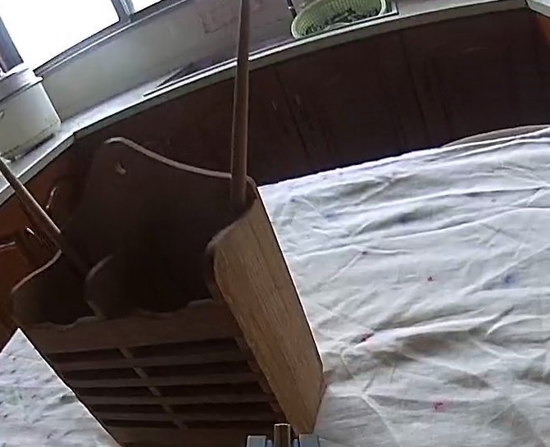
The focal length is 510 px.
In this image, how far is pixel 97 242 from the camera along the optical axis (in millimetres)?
300

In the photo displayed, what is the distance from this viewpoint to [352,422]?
0.903 ft

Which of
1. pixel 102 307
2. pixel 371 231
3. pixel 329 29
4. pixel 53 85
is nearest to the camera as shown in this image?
pixel 102 307

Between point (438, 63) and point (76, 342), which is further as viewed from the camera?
point (438, 63)

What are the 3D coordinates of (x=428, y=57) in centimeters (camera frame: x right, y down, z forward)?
(40.1, -45.5, 126.1)

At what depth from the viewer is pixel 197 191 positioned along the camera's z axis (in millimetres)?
267

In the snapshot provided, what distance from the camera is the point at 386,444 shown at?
253 millimetres

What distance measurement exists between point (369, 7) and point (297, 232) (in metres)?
1.239

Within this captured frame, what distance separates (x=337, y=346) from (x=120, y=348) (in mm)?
151

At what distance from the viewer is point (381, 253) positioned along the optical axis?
1.362 ft

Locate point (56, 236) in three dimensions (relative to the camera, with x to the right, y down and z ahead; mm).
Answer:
(-140, 4, 306)

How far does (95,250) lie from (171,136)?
4.196ft

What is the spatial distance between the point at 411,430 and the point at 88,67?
2.221m

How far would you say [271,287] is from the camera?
0.259 m

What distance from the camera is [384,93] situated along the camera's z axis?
1.343m

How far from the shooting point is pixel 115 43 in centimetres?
201.6

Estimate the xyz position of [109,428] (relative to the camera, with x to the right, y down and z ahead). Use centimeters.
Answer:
(-11.4, 13.5, 30.9)

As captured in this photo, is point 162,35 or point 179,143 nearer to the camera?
point 179,143

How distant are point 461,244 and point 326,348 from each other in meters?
0.143

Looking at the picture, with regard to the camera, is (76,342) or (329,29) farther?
(329,29)

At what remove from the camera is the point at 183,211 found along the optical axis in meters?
0.274

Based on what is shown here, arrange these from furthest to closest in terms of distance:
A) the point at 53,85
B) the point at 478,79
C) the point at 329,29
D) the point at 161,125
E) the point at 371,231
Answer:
the point at 53,85, the point at 161,125, the point at 329,29, the point at 478,79, the point at 371,231

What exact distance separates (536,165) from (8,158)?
1758mm
